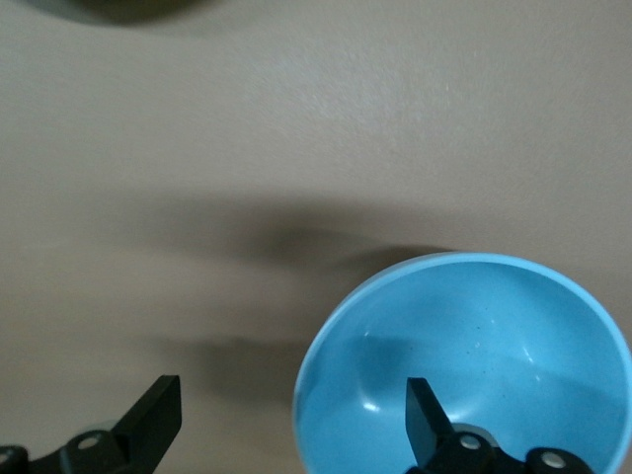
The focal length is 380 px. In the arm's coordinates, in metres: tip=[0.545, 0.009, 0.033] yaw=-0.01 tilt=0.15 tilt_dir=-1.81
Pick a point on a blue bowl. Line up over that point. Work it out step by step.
Blue bowl: at (523, 359)
Spot straight below the gripper: (295, 386)
Gap right in the image: about 0.108 m
Gap up in the image: about -0.002 m
Image right, in the arm's axes = (cos(yaw), sin(yaw)) = (cos(-0.01), sin(-0.01)) = (1.000, -0.010)
Image up, in the arm's axes = (-sin(yaw), cos(yaw)) = (0.010, 1.000)
Move = gap right * image right + gap up * image up = 0.108 * (1.000, -0.010) + (-0.002) * (0.010, 1.000) = (0.108, -0.003) m
Goal = tip + move = (0.545, 0.009) + (0.108, -0.003) = (0.653, 0.006) m
Length of the move = sqrt(0.108^2 + (-0.003)^2) = 0.108 m
Already lined up (within 0.02 m)? 0.108 >= 0.02, so no
